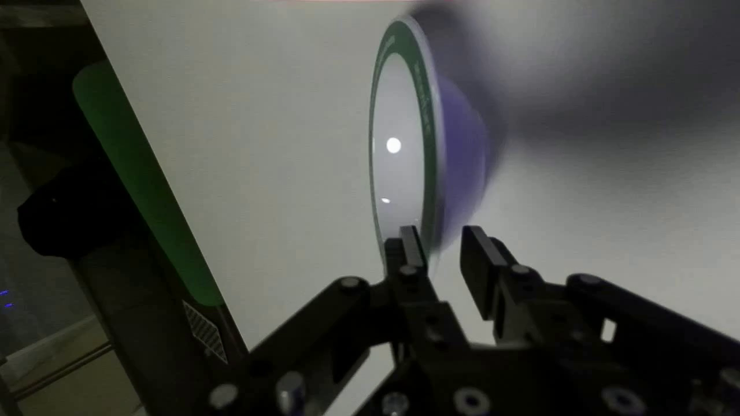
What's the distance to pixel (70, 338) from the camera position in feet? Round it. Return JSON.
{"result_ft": 8}

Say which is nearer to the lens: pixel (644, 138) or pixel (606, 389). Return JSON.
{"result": "pixel (606, 389)"}

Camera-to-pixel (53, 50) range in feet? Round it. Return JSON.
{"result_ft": 5}

